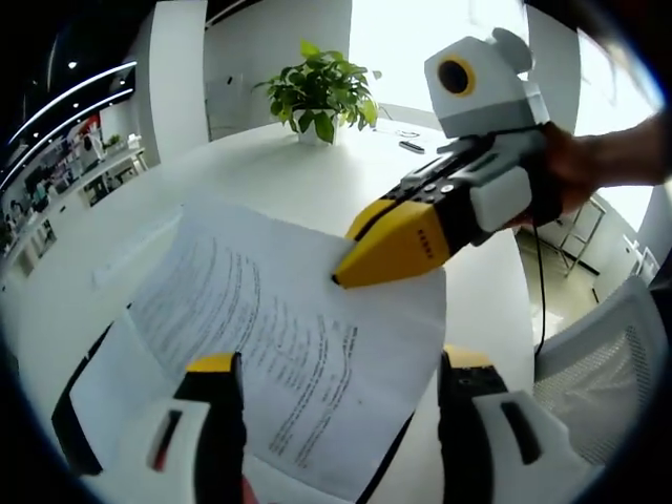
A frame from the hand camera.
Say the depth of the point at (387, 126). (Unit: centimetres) Close to 117.3 centimeters.
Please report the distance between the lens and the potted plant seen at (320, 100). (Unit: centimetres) I'd estimate 53.8 centimeters.
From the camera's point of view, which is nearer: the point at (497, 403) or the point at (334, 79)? The point at (497, 403), I think.
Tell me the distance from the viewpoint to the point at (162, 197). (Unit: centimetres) The camera is 39.9 centimeters from the point at (162, 197).
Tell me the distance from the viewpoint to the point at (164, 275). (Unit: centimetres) Roughly 20.9 centimeters from the viewpoint.
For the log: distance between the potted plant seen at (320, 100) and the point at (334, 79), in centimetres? I get 8.2 centimeters.
